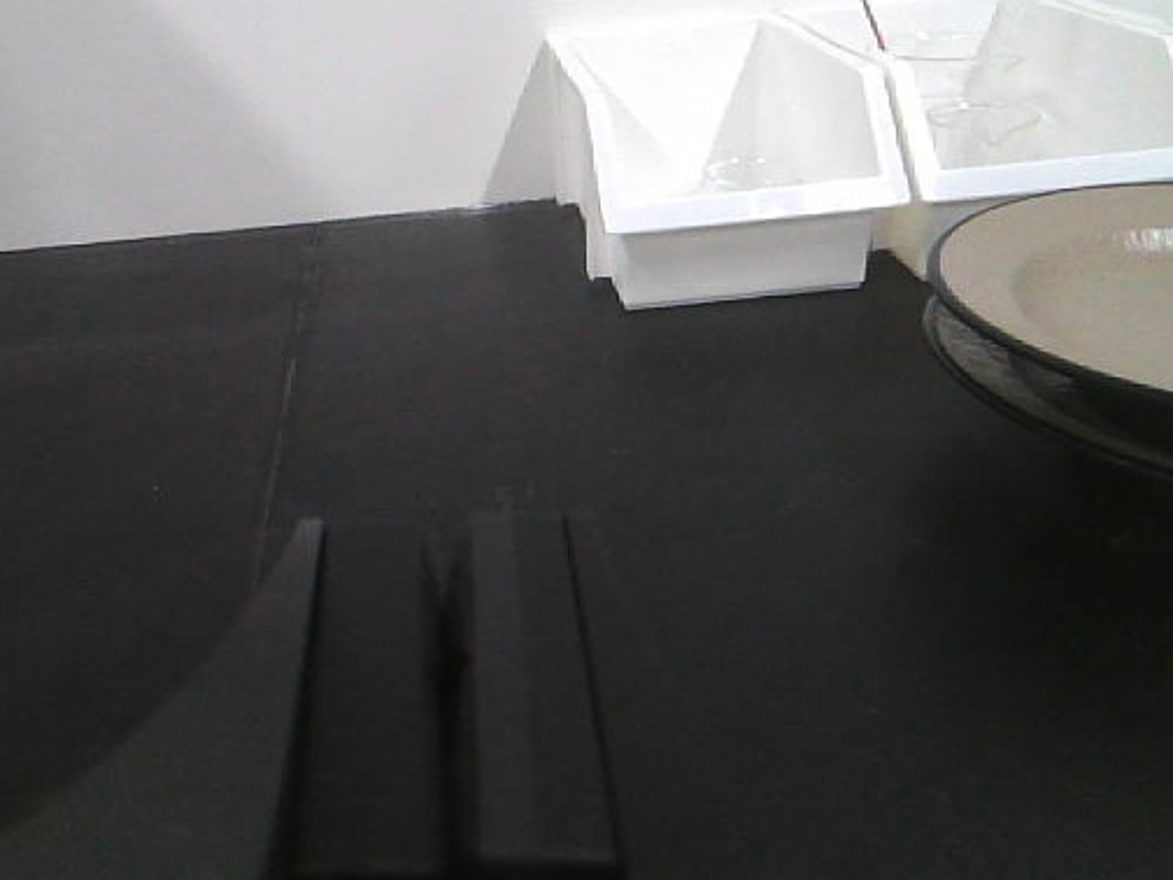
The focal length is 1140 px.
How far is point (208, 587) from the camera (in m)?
0.431
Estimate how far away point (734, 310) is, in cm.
61.0
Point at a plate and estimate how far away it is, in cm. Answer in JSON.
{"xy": [1034, 392], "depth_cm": 39.8}
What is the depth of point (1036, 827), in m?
0.304
